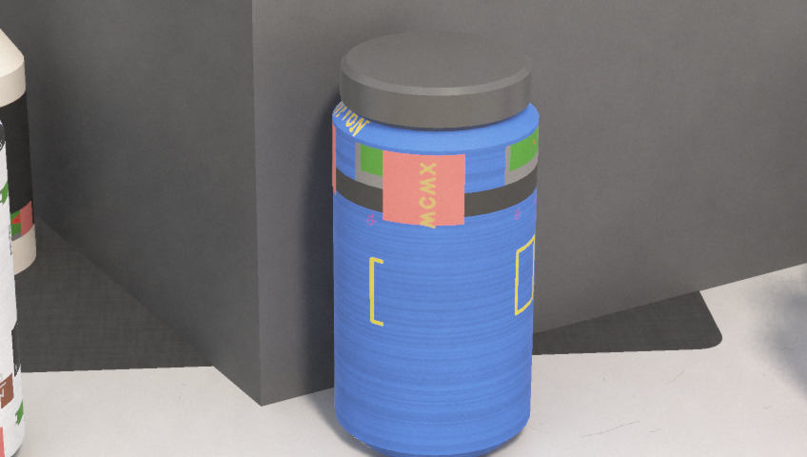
Checking the point at (x=539, y=189) against the jar at (x=434, y=243), the farther from the camera turns out to be the point at (x=539, y=189).
From the lens, the point at (x=600, y=350) is about 85 centimetres away.
The depth of the point at (x=182, y=247) is 84 centimetres.
